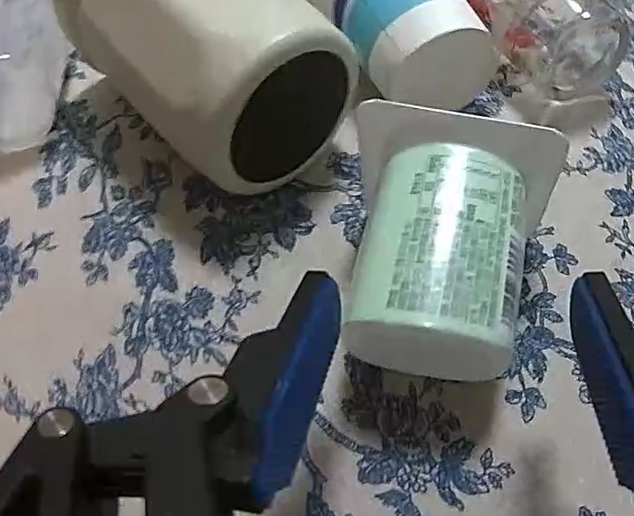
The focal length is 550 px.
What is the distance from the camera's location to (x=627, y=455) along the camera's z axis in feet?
0.238

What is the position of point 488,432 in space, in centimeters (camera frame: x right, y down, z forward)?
(4.7, 5.3, 15.0)

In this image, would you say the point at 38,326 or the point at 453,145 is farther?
the point at 38,326

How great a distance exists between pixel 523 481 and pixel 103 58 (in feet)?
0.688

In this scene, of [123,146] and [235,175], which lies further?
[123,146]

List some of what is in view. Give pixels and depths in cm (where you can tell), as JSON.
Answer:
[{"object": "clear printed glass", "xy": [553, 6]}, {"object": "pale green cup", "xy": [442, 255], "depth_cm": 12.8}, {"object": "pale jar", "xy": [197, 36], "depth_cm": 16.1}, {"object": "striped paper cup", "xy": [403, 6], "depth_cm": 19.1}]

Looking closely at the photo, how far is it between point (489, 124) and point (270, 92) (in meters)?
0.069

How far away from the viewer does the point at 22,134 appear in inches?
8.97

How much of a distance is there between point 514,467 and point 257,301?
96 millimetres

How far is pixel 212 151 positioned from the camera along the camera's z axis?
0.170m

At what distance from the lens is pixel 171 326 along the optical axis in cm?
18.0

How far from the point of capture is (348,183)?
0.686 ft

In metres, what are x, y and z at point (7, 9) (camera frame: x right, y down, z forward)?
(-0.158, -0.104, 0.213)

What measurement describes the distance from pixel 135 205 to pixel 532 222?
15.0 cm

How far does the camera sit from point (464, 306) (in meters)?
0.123

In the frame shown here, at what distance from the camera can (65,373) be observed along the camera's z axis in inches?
6.75

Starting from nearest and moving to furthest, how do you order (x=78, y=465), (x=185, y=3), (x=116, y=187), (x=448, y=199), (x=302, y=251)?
(x=78, y=465)
(x=448, y=199)
(x=185, y=3)
(x=302, y=251)
(x=116, y=187)

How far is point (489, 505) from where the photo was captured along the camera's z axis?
5.40 inches
